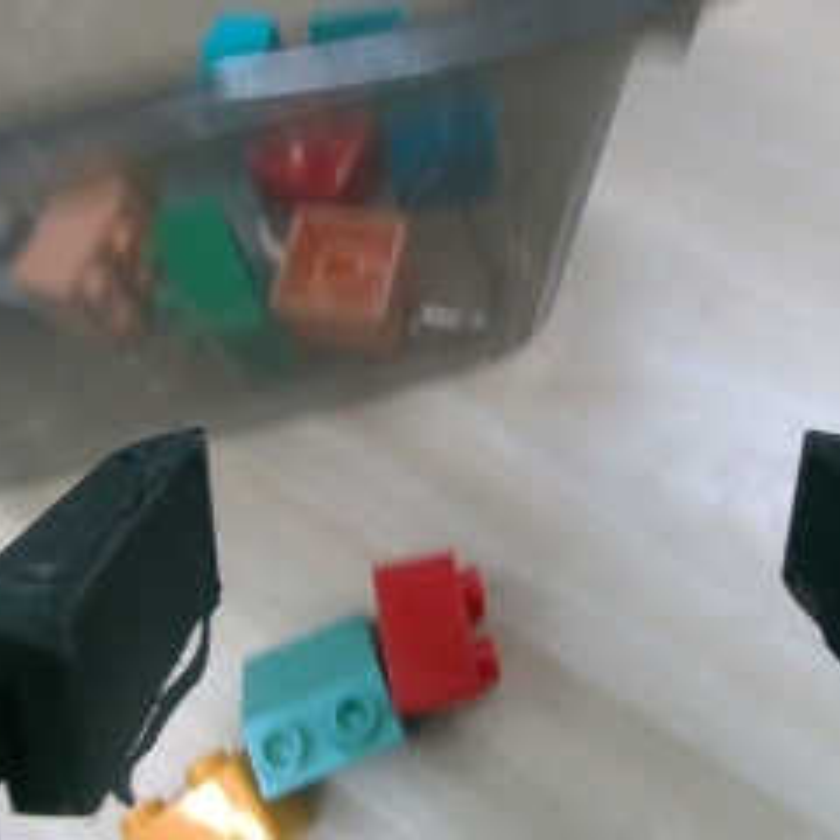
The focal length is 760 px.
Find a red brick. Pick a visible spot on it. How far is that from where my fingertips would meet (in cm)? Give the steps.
Where the fingertips would meet: at (492, 463), depth ~ 11.2 cm
Red brick: at (435, 635), depth ~ 16.4 cm
Ahead = object depth - fingertip depth = 16.4 - 11.2 = 5.2 cm
Right of the fingertips ~ -0.8 cm
Down from the fingertips ~ 4.0 cm
Straight-line distance = sqrt(ahead**2 + right**2 + down**2) = sqrt(5.2**2 + (-0.8)**2 + 4.0**2) = 6.6 cm
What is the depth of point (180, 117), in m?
0.095
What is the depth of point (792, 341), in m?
0.219
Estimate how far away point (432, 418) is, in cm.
21.9
